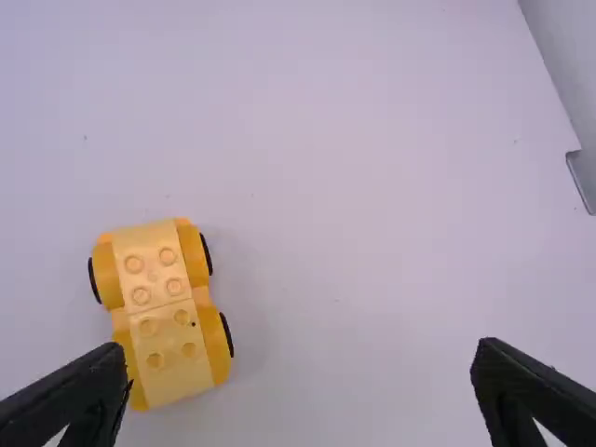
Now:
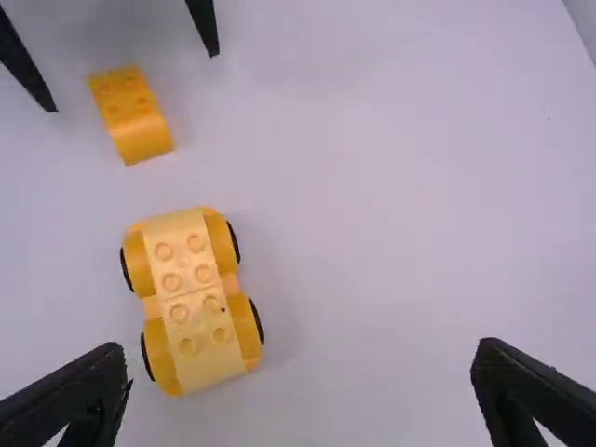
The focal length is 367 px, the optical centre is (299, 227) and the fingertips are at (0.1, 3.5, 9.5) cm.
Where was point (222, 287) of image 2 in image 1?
[193, 301]
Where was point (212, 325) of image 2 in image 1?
[181, 340]
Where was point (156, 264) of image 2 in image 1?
[126, 276]
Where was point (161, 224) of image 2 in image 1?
[132, 236]
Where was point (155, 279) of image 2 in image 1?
[124, 292]
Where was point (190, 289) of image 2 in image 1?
[159, 303]
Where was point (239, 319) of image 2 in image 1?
[209, 334]
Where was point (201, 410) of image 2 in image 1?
[168, 425]
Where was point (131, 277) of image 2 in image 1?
[99, 289]
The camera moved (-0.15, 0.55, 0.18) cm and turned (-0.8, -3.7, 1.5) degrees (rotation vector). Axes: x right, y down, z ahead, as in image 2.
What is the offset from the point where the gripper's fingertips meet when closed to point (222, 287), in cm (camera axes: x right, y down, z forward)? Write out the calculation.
Match in image 1: (193, 301)
Lens distortion: small
Without the rotation = (193, 301) rotated by (0.8, 3.7, -1.5) degrees = (220, 297)
Parallax in y = 297 - 287 = 10 px
Pixels from centre = 297 - 227 = 70 px
Depth = (focal length * move down - pixels from centre * move ahead) / parallax = (367 * 0.55 - 70 * 0.18) / 10 = (201.85 - 12.6) / 10 = 189.25 / 10 = 18.9 cm
Right of the camera = (x - centre x) * depth / focal length = (222 - 299) * 18.9 / 367 = -4.0 cm
Down from the camera = (y - centre y) * depth / focal length = (287 - 227) * 18.9 / 367 = 3.1 cm
From the fingertips = (right, down, depth) - fingertips = (-4.0, 3.1, 18.9) - (0.1, 3.5, 9.5) = (-4.1, -0.4, 9.4) cm
Would the fingertips close on that exact spot? no
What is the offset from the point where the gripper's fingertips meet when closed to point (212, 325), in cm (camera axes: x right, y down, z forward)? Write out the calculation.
Match in image 1: (181, 340)
Lens distortion: small
Without the rotation = (181, 340) rotated by (0.8, 3.7, -1.5) degrees = (210, 335)
Parallax in y = 335 - 325 = 10 px
Pixels from centre = 335 - 227 = 108 px
Depth = (focal length * move down - pixels from centre * move ahead) / parallax = (367 * 0.55 - 108 * 0.18) / 10 = (201.85 - 19.44) / 10 = 182.41 / 10 = 18.2 cm
Right of the camera = (x - centre x) * depth / focal length = (212 - 299) * 18.2 / 367 = -4.3 cm
Down from the camera = (y - centre y) * depth / focal length = (325 - 227) * 18.2 / 367 = 4.9 cm
From the fingertips = (right, down, depth) - fingertips = (-4.3, 4.9, 18.2) - (0.1, 3.5, 9.5) = (-4.4, 1.4, 8.7) cm
Would the fingertips close on that exact spot? no
